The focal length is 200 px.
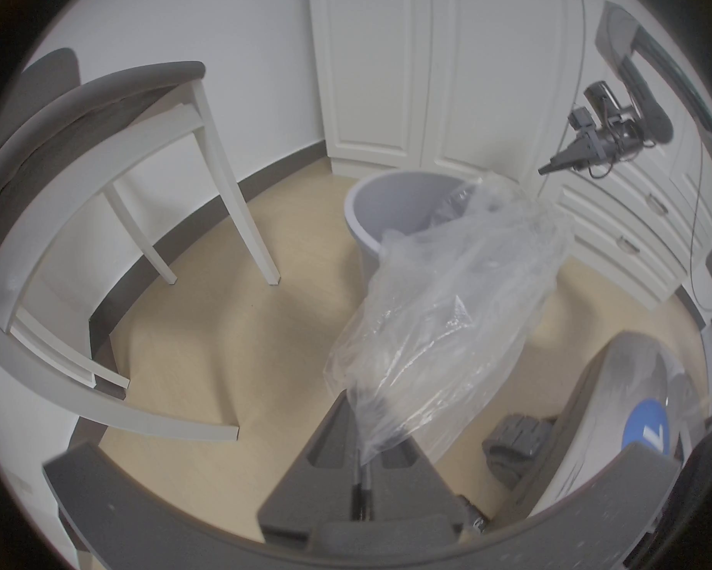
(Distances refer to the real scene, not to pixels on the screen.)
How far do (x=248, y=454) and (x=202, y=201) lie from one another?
760 millimetres

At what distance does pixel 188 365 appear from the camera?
0.335m

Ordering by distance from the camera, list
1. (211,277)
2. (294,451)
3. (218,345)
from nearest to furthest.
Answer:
(294,451) < (218,345) < (211,277)

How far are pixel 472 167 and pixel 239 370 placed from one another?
2.687 ft

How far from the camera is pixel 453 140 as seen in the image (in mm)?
489

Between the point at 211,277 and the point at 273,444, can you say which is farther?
the point at 211,277

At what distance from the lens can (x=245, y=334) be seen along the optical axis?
38.3cm

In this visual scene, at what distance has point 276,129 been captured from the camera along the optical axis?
2.233 feet

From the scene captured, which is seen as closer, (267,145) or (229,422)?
(229,422)

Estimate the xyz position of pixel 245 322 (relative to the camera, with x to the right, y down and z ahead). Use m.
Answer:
(-0.243, 0.081, 0.400)

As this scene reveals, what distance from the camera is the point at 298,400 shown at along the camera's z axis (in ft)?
0.997

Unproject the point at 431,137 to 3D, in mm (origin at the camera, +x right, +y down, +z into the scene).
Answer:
(236, -465, 515)

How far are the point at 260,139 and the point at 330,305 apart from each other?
74.7cm

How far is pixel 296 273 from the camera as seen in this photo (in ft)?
1.575

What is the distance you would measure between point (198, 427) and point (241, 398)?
0.120 metres

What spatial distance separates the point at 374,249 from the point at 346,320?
0.851 feet

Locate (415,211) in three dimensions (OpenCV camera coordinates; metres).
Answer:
(0.100, -0.124, 0.316)

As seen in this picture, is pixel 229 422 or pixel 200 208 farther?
pixel 200 208

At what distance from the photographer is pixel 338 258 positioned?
0.503 meters

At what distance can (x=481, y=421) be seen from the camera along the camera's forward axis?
0.854 ft

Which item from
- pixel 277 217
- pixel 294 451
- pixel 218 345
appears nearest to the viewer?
pixel 294 451

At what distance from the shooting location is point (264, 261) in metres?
0.401

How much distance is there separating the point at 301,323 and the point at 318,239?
0.862 ft
